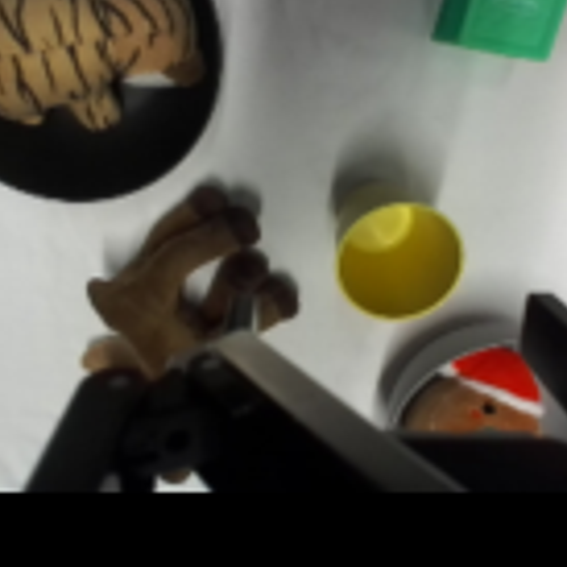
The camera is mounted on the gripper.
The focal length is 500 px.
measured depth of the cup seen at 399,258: 37.0 cm
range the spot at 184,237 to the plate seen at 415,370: 21.5 cm
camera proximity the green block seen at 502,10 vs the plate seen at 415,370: the green block
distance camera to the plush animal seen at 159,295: 34.2 cm
